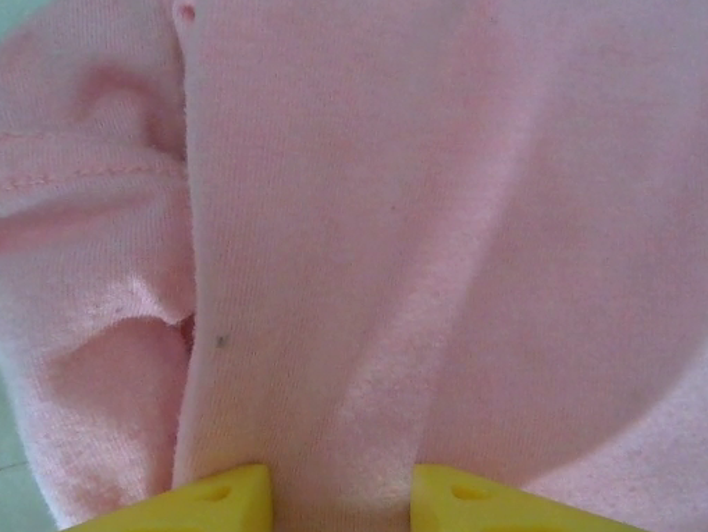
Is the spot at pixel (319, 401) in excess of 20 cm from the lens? no
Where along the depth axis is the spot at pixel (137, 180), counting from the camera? 8.8 cm
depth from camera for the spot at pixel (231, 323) 8.6 cm
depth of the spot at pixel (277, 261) 8.8 cm
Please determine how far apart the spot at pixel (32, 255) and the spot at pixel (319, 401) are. 5.1 cm
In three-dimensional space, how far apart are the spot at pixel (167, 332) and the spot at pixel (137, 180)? 2.6 cm
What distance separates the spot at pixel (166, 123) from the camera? 9.3 cm
